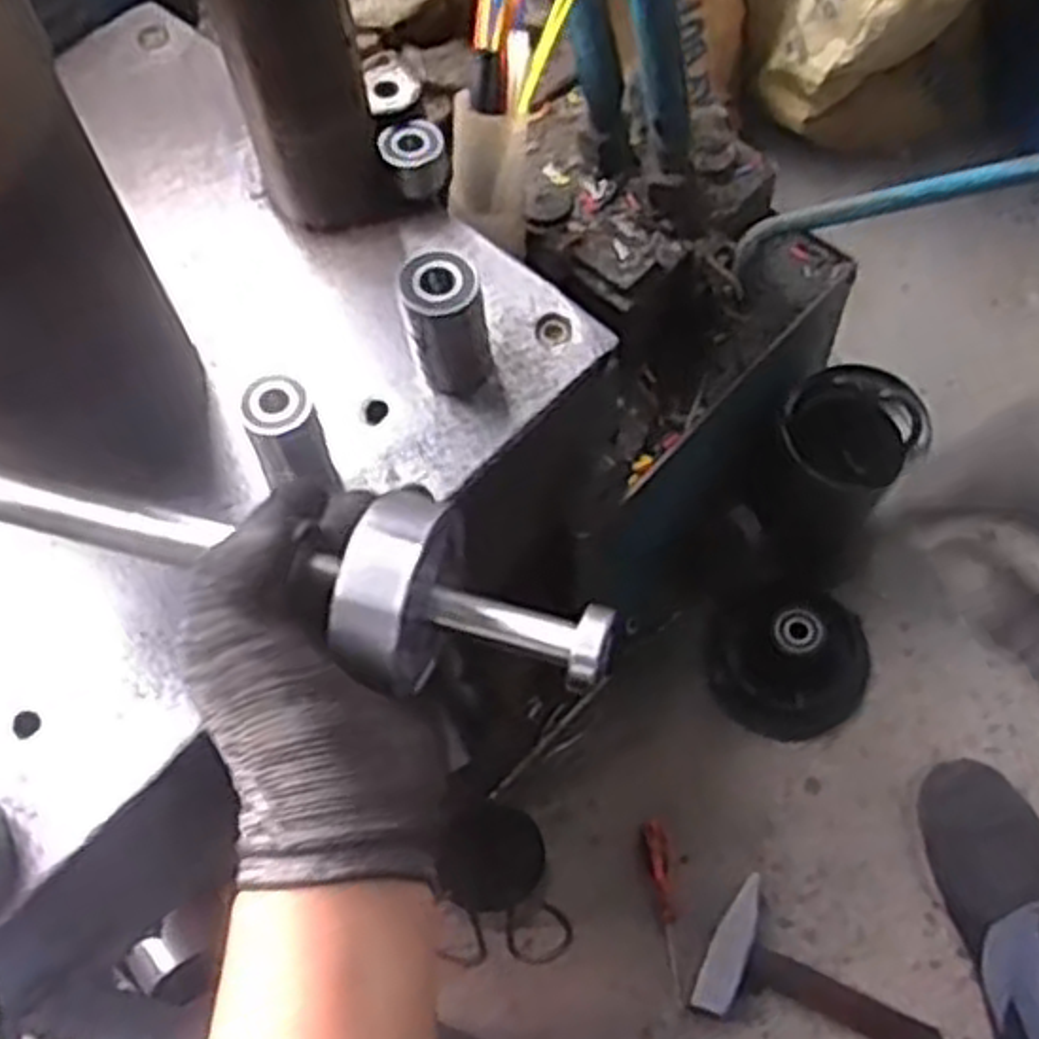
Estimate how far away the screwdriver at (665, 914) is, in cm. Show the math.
Edges: (648, 821), (684, 1006)
True span across the view ≈ 15.3 cm
Span in pixels = √((684 - 648)² + (1006 - 821)²) = 188 px
Focal length ≈ 1120 px
Distance = focal length · true span / span in pixels = 1120 · 15.3 / 188 = 91.1 cm
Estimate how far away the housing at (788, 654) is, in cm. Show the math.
Edges: (704, 663), (871, 663)
True span across the view ≈ 14.4 cm
Span in pixels = 871 - 704 = 167 px
Distance = focal length · true span / span in pixels = 1120 · 14.4 / 167 = 96.6 cm
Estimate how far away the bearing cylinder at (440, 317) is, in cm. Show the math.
Edges: (433, 250), (460, 401)
True span across the view ≈ 7.6 cm
Span in pixels = √((460 - 433)² + (401 - 250)²) = 153 px
Distance = focal length · true span / span in pixels = 1120 · 7.6 / 153 = 55.6 cm
